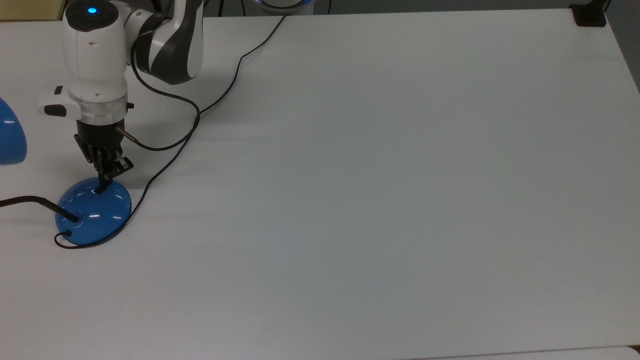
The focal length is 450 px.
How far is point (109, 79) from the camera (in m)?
0.664
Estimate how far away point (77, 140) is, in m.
0.814
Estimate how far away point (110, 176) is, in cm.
81.6
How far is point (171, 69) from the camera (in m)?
0.705
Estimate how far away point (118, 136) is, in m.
0.764
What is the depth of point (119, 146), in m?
0.778
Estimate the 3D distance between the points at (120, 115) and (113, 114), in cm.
1.5
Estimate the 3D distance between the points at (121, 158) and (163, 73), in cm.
18.2
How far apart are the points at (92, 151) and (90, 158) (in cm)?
2.4
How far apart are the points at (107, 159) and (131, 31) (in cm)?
23.4
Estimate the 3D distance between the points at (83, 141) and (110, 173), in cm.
8.1
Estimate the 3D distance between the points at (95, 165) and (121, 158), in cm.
7.6
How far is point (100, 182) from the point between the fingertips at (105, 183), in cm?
1.4
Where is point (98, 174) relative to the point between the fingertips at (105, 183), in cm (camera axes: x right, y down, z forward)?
0.0, -1.6, -2.7
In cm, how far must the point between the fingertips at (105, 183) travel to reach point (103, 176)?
3.2
